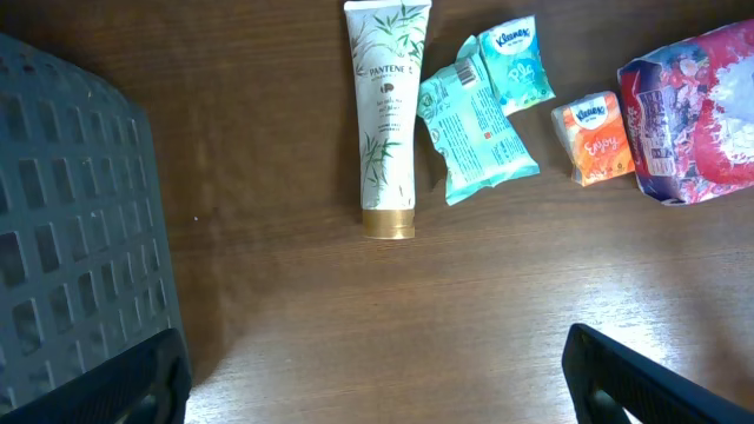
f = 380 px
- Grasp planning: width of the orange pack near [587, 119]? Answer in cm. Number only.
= 5
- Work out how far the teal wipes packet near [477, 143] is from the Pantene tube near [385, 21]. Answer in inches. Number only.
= 5
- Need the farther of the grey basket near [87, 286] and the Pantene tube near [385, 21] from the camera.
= Pantene tube
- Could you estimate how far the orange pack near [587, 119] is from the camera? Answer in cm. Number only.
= 34
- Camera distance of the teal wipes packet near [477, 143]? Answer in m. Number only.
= 0.33
